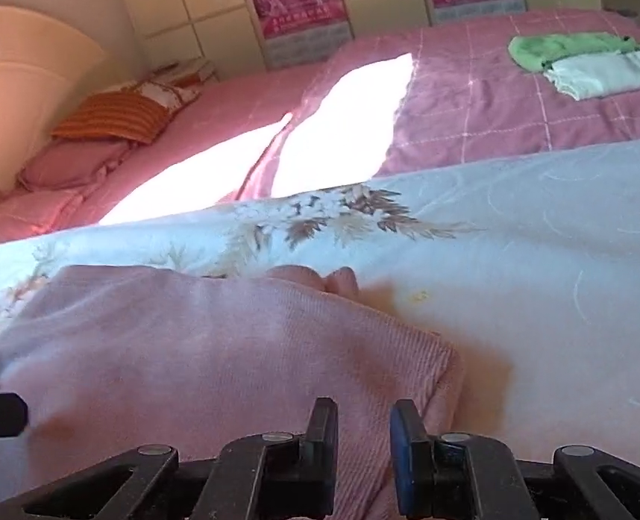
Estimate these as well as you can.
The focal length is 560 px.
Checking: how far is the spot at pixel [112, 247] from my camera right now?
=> Approximately 40 cm.
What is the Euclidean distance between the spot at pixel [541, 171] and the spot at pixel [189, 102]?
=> Approximately 178 cm.
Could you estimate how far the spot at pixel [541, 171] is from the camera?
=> Approximately 32 cm.
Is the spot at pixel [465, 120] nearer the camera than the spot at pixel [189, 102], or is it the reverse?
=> The spot at pixel [465, 120].
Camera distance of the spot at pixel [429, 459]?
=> Approximately 10 cm.
